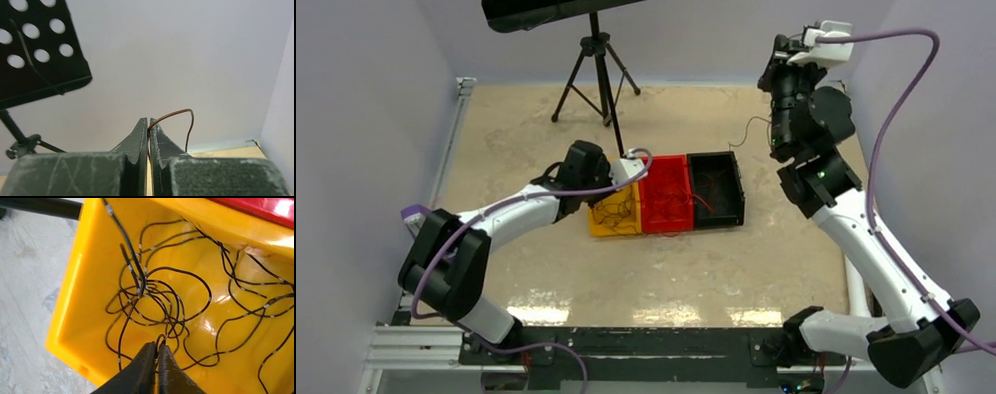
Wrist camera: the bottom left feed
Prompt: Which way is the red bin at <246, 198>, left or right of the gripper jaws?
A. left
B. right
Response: B

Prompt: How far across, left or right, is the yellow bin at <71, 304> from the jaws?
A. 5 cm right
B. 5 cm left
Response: B

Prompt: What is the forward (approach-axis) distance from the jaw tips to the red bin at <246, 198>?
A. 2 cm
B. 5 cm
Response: A

